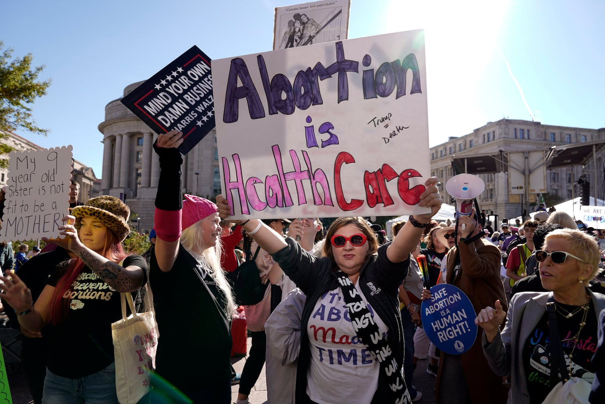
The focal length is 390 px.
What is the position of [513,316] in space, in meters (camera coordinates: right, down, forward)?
(1.35, 0.73, 2.51)

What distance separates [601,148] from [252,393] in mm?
15591

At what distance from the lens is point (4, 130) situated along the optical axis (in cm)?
1330

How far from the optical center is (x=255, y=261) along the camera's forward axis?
3512mm

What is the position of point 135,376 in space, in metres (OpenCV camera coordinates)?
(-0.98, 1.02, 2.29)

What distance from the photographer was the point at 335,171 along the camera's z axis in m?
2.26

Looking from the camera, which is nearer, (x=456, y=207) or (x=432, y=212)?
(x=432, y=212)

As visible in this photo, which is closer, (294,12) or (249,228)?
(249,228)

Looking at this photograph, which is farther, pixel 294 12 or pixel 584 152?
pixel 584 152

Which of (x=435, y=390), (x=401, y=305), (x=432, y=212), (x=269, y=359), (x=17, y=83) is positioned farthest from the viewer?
(x=17, y=83)

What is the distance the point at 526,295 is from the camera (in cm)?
252

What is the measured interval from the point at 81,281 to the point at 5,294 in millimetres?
391

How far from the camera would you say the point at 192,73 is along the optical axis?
244 centimetres

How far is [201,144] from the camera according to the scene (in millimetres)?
56000

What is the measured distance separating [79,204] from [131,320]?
1354 millimetres

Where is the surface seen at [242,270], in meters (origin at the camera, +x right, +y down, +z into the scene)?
(-0.52, 0.59, 3.38)

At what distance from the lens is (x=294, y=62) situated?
91.8 inches

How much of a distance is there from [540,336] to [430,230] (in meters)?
3.48

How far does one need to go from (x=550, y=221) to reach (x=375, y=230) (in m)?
1.91

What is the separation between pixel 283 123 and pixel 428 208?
97cm

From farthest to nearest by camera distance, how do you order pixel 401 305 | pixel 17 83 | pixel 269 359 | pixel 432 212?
pixel 17 83, pixel 401 305, pixel 269 359, pixel 432 212

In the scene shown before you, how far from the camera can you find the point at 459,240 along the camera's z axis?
3287 mm

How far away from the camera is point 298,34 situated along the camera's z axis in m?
3.15
